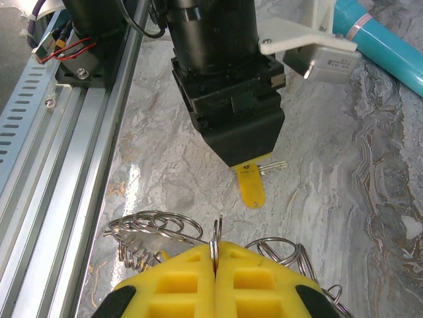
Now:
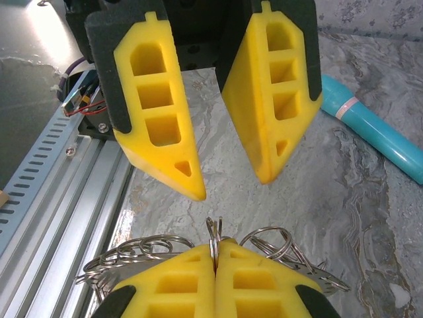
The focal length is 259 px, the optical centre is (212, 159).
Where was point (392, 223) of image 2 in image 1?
[407, 154]
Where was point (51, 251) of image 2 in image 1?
[43, 207]
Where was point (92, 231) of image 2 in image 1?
[83, 184]
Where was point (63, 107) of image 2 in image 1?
[34, 53]
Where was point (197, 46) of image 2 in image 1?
moved
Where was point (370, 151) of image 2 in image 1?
[384, 77]
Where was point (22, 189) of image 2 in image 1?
[4, 146]
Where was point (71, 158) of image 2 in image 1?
[51, 110]
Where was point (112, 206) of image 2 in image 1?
[101, 157]
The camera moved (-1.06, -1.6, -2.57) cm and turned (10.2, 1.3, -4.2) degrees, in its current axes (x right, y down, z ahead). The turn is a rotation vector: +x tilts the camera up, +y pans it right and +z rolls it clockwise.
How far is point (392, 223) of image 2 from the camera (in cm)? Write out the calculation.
Same point in image 1: (407, 154)
Lens distortion: small
With the camera's turn undone = (407, 154) rotated by (-10.2, -1.3, 4.2) degrees = (399, 214)
Parallax in y = 214 - 223 = -9 px, too small to triangulate
Estimated depth ~ 29.6 cm
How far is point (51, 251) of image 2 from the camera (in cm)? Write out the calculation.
Same point in image 1: (43, 207)
Lens distortion: small
With the camera's turn undone = (43, 207) rotated by (-10.2, -1.3, 4.2) degrees = (21, 244)
Parallax in x = 21 - 51 = -30 px
Pixels from centre = 21 - 212 = -191 px
Depth = (focal length * move right - pixels from centre * move ahead) / parallax = (259 * (-1.06) - (-191) * (-2.57)) / (-30) = (-274.54 - 490.87) / (-30) = -765.41 / (-30) = 25.5 cm
